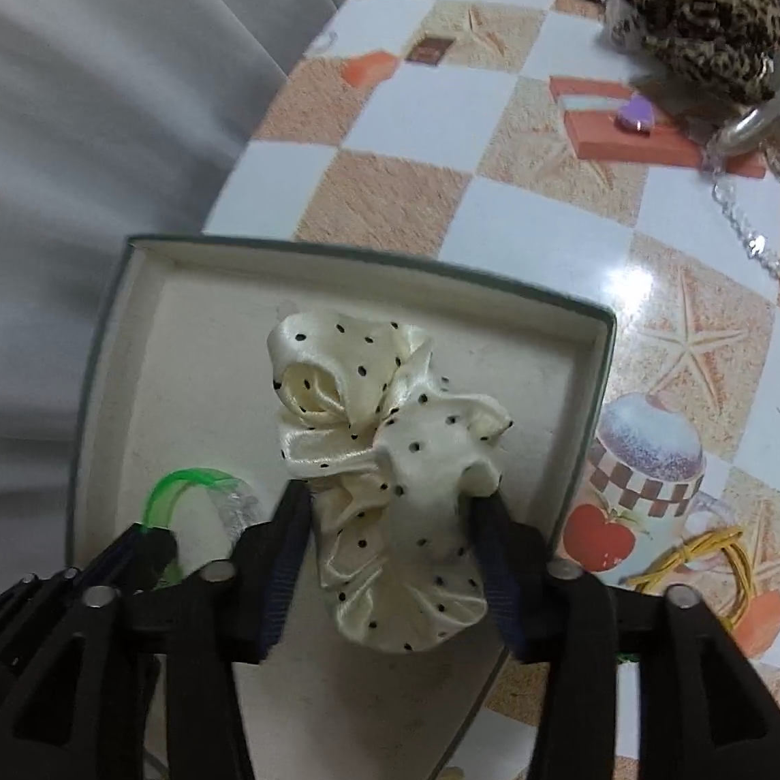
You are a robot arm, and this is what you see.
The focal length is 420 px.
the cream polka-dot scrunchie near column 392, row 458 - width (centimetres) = 5.1
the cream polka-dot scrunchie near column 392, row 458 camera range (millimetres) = 102
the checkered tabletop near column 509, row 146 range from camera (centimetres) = 14.7
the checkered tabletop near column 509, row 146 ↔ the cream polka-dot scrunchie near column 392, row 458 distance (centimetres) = 13.5
